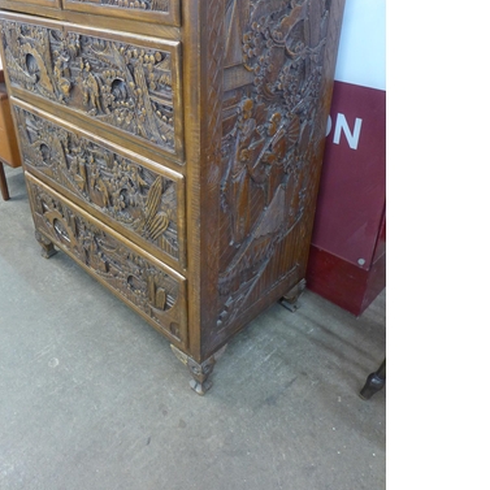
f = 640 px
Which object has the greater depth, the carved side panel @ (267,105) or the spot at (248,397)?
The spot at (248,397) is the more distant one.
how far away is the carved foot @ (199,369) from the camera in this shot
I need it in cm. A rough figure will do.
The camera is 159cm from the carved foot @ (199,369).
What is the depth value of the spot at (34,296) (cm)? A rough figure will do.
The spot at (34,296) sits about 200cm away.
